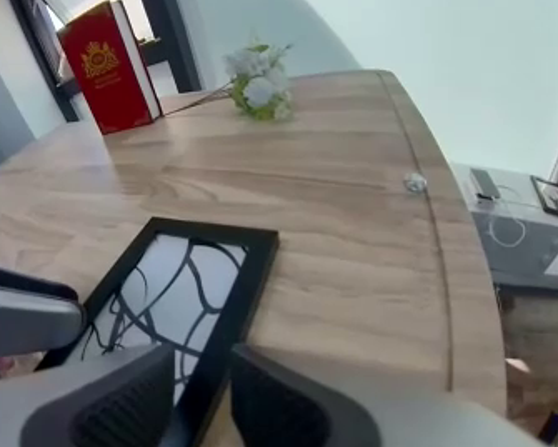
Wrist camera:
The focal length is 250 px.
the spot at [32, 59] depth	79.3 centimeters
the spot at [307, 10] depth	77.3 centimeters
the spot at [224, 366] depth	12.0 centimeters
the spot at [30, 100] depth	84.8 centimeters
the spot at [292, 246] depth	18.0 centimeters
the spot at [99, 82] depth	40.0 centimeters
